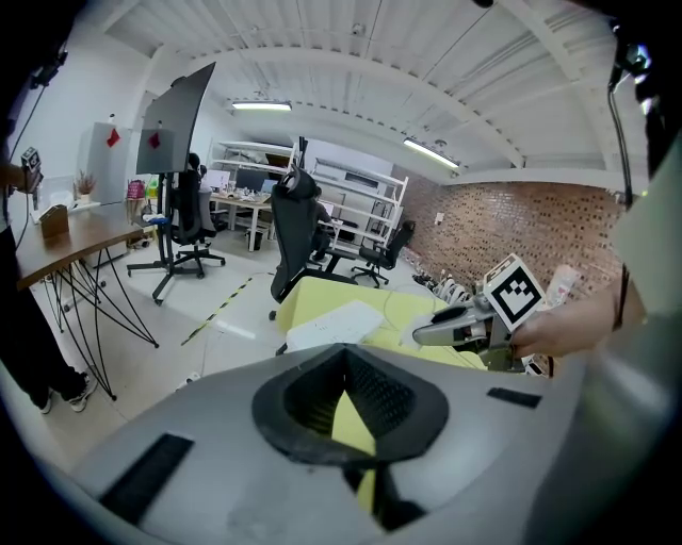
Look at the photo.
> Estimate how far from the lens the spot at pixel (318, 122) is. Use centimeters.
271.6
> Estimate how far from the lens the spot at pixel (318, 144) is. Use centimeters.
496.1
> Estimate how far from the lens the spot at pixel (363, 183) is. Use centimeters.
421.4
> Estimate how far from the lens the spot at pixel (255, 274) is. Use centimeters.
176.9
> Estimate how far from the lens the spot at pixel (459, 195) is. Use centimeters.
302.5
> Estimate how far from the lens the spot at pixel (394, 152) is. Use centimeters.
308.7
